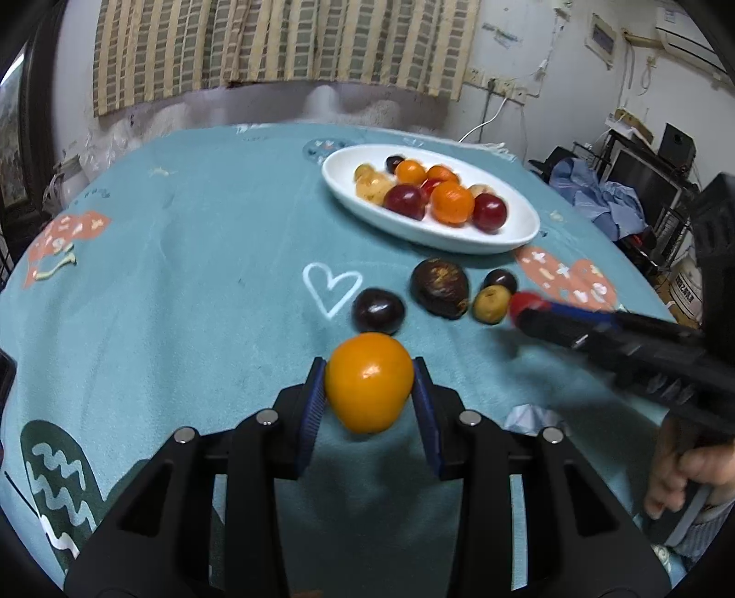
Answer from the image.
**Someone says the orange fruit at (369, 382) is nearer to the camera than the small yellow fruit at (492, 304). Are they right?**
yes

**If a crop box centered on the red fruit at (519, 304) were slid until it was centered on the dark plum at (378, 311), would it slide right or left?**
left

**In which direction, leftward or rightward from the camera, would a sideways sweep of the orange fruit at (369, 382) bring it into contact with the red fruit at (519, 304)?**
rightward

